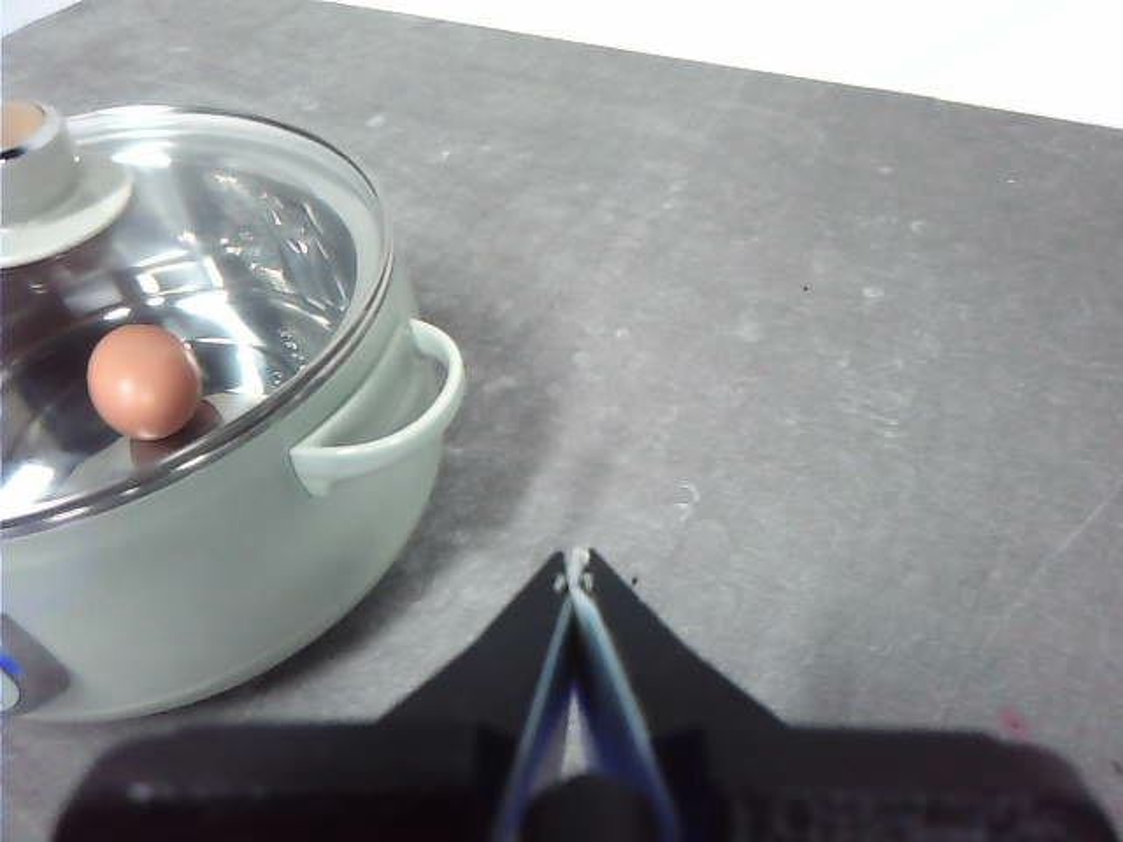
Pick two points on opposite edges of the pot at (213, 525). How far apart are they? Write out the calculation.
Actual size ≈ 24.0 cm
Edge pixels: (233, 113), (233, 686)
Apparent size = 686 − 113 = 573 px
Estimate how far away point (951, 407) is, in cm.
42.0
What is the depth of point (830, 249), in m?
0.516
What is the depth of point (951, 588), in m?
0.348
